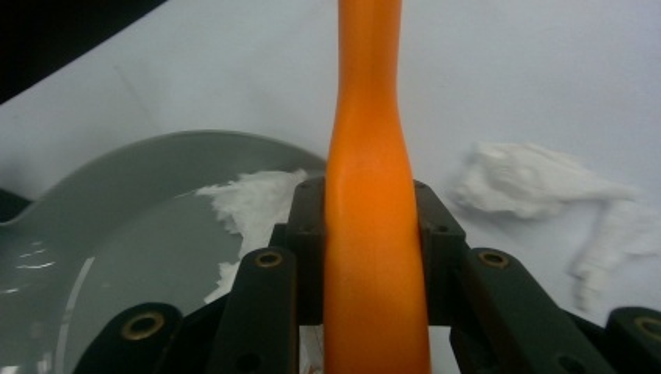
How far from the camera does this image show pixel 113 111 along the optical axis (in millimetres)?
260

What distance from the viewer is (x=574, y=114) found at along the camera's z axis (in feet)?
0.57

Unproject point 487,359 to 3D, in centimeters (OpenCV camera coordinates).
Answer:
(2.9, 3.1, 6.1)

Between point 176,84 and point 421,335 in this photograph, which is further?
point 176,84

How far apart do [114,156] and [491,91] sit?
20.8cm

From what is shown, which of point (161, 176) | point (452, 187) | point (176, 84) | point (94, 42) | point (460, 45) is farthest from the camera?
point (94, 42)

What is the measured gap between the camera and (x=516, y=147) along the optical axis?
0.17 meters

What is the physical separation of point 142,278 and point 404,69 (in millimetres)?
197

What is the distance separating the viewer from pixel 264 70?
0.801ft

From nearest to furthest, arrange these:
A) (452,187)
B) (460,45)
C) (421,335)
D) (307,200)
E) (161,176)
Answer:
(421,335) < (307,200) < (452,187) < (161,176) < (460,45)

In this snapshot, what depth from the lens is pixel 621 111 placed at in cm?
16.9

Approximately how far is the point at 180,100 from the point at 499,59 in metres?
0.22

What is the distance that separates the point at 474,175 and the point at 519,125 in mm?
39

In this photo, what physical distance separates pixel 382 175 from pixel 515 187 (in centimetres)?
10.6

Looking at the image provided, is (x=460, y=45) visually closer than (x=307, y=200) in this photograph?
No

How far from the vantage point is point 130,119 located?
0.25 meters

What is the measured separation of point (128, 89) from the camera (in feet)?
0.88

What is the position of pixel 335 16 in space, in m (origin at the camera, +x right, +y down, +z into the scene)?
(0.005, -0.129, 0.256)

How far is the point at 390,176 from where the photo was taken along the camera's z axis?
0.09 m

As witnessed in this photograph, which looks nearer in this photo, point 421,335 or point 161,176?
point 421,335

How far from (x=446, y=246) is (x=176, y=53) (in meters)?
0.28

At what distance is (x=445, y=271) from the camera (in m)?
0.08

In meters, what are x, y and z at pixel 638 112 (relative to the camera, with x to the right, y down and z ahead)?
(0.152, -0.036, 0.166)
